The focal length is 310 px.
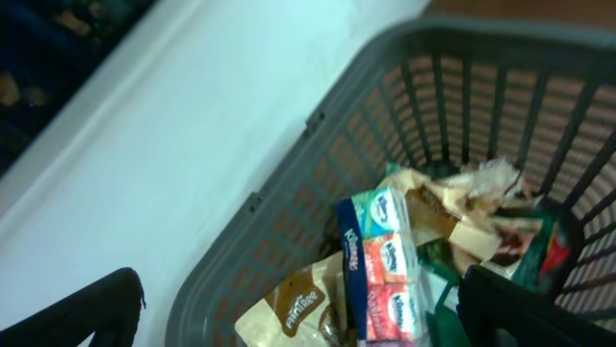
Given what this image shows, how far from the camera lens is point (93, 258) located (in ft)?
1.353

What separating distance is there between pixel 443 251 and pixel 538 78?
203mm

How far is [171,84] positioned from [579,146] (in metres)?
0.470

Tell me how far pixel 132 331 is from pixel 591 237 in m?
0.462

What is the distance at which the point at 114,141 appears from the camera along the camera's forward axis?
15.02 inches

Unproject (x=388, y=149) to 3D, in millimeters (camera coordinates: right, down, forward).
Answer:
(111, -34, 436)

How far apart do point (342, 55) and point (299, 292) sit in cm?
43.8

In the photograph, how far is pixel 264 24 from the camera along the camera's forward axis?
1.509 ft

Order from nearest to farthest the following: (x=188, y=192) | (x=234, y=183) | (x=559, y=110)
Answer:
1. (x=559, y=110)
2. (x=188, y=192)
3. (x=234, y=183)

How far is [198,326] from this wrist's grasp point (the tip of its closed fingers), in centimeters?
25.4

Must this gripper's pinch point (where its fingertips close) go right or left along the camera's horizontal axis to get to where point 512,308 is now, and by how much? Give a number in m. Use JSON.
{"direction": "right", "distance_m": 0.048}

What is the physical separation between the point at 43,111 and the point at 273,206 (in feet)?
0.965

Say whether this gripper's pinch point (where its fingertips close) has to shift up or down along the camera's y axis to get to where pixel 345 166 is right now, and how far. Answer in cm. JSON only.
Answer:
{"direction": "up", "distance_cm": 4.3}

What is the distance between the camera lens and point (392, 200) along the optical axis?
34.4 centimetres

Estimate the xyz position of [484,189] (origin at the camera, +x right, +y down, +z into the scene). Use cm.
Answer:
(21.6, 1.9, 38.1)

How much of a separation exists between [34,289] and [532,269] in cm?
59.8

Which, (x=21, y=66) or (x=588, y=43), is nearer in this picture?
(x=588, y=43)

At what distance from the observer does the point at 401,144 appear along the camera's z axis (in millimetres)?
454

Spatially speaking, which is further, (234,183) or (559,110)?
(234,183)

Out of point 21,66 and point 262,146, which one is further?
point 262,146

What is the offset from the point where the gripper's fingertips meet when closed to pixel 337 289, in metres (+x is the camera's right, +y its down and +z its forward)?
(0.037, 0.111, 0.297)

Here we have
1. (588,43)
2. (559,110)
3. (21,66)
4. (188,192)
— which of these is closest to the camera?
(588,43)

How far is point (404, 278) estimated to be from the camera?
1.053 feet

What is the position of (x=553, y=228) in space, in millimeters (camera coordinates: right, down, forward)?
(304, 68, 383)

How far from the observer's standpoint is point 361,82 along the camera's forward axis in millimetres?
348

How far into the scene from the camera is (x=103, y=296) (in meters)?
0.076

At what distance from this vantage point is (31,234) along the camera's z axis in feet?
1.166
